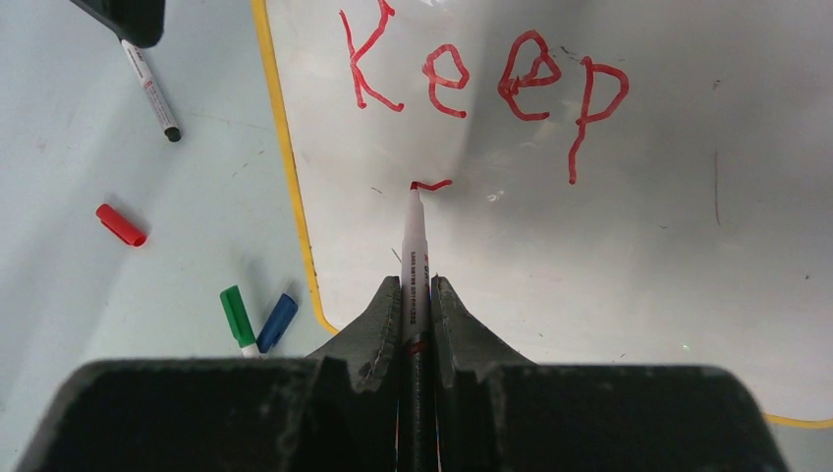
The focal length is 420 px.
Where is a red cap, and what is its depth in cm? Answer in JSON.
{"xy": [117, 223], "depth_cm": 32.0}
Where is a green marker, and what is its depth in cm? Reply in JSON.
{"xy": [230, 295], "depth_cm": 28.3}
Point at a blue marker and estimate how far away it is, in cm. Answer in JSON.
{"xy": [285, 310], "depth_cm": 29.3}
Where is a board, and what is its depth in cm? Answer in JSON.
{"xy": [617, 120], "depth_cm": 15.2}
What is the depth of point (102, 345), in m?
0.31
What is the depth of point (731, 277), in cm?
18.1
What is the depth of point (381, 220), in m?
0.20
